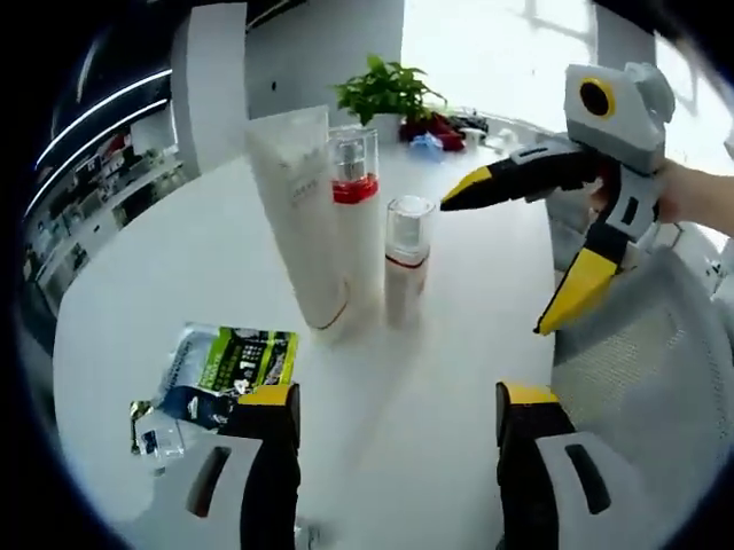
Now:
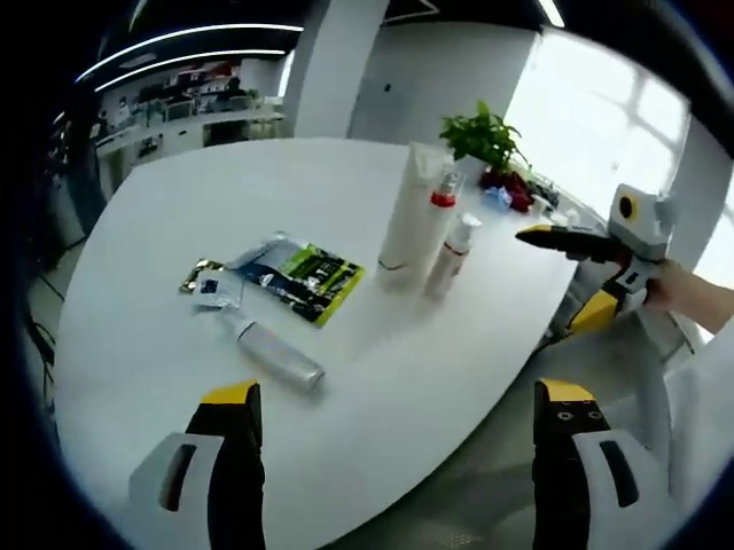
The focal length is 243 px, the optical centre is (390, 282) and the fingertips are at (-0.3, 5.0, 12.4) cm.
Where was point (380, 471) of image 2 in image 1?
out of view
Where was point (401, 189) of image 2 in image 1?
[269, 212]
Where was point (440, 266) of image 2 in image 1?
[396, 289]
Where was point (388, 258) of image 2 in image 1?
[313, 316]
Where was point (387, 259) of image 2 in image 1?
[313, 318]
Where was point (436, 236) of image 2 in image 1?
[368, 243]
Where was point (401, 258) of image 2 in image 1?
[334, 305]
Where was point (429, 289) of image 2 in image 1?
[393, 320]
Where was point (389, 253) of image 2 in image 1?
[311, 309]
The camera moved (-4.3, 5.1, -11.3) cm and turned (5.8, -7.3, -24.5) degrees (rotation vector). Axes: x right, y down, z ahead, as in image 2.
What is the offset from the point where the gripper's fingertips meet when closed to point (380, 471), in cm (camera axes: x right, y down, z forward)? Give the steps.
Same point in image 1: out of view, so can't triangulate
Depth ≈ 15.5 cm
Right of the camera ≈ -0.8 cm
Down from the camera ≈ 15.6 cm
From the fingertips = (right, down, depth) − fingertips = (-0.8, 15.6, 15.5) − (-0.3, 5.0, 12.4) = (-0.5, 10.6, 3.1) cm
Between the fingers? no
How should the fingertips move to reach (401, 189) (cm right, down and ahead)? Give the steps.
Same point in image 1: (269, 212)
Lens distortion: too large to triangulate
Depth ≈ 23.7 cm
Right of the camera ≈ 1.2 cm
Down from the camera ≈ -9.5 cm
From the fingertips = (right, down, depth) − fingertips = (1.2, -9.5, 23.7) − (-0.3, 5.0, 12.4) = (1.5, -14.5, 11.3) cm
Between the fingers? no
